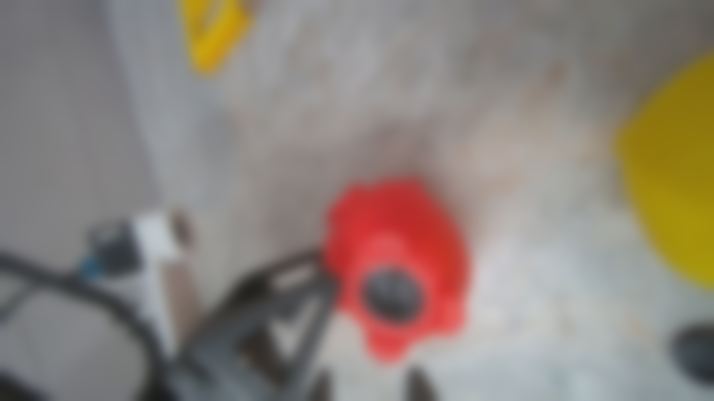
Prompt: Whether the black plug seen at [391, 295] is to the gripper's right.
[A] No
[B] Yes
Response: B

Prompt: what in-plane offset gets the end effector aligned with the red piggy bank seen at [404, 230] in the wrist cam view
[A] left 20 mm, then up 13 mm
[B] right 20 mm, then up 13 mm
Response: B

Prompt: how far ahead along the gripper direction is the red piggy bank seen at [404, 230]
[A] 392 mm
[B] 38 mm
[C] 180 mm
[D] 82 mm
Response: D

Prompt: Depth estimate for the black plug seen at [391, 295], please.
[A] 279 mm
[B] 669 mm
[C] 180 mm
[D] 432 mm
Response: C

